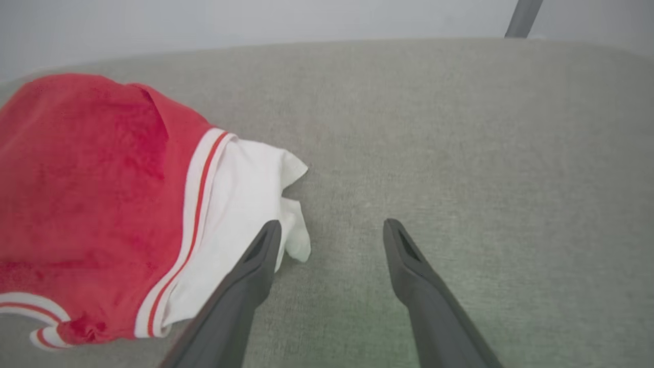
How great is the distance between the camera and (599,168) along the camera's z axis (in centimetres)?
17.9

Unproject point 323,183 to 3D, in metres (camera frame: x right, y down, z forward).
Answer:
(-0.002, 0.000, 0.193)

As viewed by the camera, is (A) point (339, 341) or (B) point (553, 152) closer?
(A) point (339, 341)

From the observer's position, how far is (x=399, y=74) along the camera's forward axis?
265mm

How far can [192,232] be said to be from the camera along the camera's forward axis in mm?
153

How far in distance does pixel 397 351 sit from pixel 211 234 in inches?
4.87

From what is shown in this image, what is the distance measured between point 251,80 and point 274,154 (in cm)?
17.0

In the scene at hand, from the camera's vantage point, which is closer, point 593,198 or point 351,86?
point 593,198

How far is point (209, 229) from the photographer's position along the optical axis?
0.150 meters

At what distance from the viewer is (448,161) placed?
0.632 feet

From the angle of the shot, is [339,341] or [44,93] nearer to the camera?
[339,341]

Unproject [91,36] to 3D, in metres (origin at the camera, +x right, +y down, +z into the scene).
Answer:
(-0.519, -0.326, 0.530)

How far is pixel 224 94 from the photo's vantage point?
0.903 ft

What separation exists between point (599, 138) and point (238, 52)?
39.8 centimetres

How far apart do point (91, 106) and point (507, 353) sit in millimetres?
305

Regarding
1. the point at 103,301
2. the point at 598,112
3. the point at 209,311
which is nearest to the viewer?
the point at 209,311

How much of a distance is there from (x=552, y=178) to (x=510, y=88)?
0.354 feet

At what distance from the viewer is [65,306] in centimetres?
13.2

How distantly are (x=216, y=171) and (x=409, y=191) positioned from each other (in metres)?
0.133

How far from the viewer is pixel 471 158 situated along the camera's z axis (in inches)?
7.58

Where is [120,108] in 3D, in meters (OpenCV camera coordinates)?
(-0.150, -0.055, 0.180)

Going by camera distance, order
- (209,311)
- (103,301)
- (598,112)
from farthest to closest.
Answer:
1. (598,112)
2. (103,301)
3. (209,311)

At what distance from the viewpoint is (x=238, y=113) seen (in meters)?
0.251
